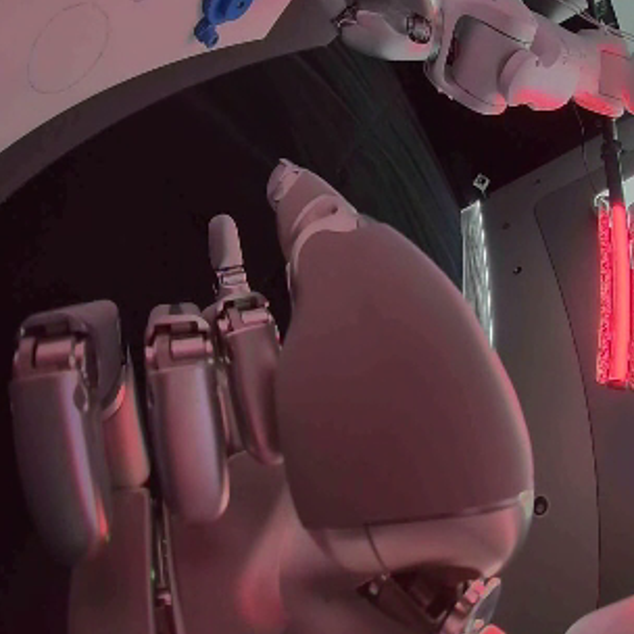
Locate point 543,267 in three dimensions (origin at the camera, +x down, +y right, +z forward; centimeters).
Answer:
(-22.7, 157.3, 157.5)

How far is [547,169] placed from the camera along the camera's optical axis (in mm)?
1897

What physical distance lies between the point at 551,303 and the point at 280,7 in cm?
193.4

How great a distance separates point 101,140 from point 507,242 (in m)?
2.486

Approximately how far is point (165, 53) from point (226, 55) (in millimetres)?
160

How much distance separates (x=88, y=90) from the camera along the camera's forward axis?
152 millimetres

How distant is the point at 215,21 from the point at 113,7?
11.7 centimetres

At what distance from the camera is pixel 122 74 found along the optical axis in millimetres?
173

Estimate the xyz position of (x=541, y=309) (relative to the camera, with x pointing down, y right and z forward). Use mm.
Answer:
(2, 1424, 1466)

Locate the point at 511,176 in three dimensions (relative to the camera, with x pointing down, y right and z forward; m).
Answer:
(-1.034, 1.907, 2.197)

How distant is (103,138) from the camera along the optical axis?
23.7 centimetres

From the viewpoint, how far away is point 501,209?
2.158 m

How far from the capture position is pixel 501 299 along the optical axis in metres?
1.745

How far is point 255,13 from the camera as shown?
263 mm

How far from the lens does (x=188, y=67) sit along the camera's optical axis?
27.8 centimetres

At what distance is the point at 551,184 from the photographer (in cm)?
179.6
